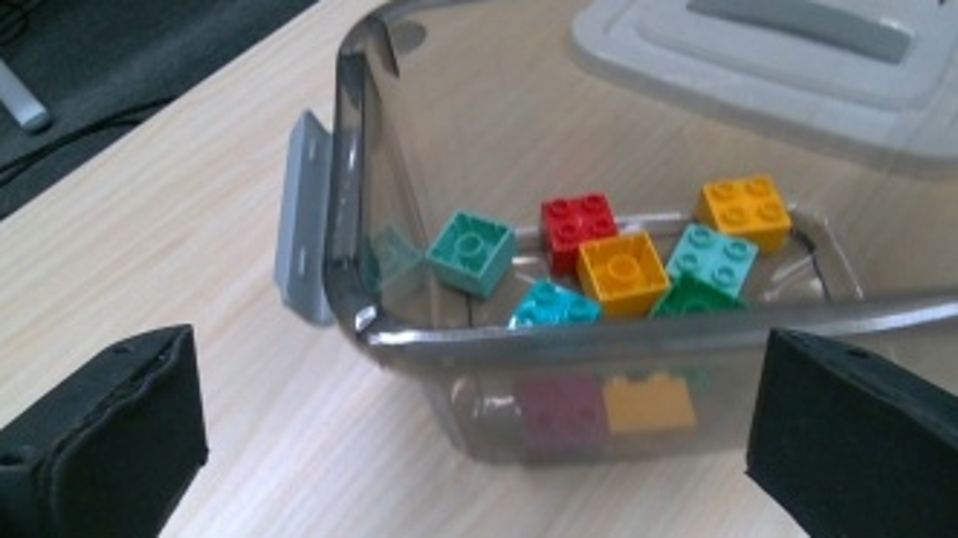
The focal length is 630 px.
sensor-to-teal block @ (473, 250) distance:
30.7 centimeters
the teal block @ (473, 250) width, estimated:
3.5 centimeters
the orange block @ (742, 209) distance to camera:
29.1 centimeters
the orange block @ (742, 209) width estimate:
4.1 centimeters
